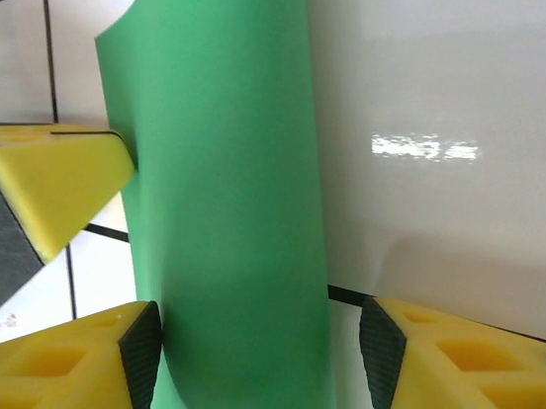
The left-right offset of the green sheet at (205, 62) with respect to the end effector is 1.1 cm left.
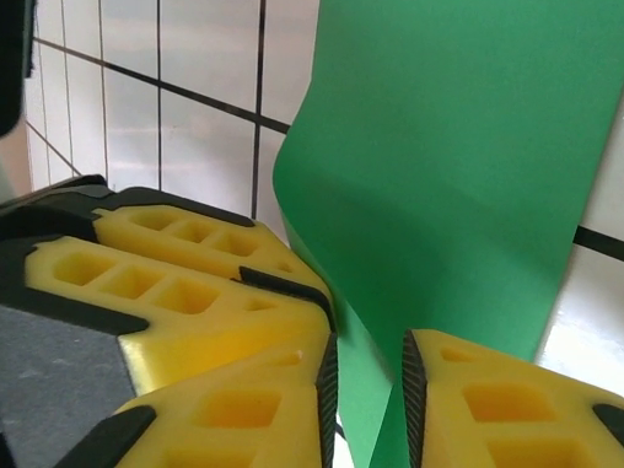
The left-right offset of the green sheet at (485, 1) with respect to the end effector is 2.6 cm right.
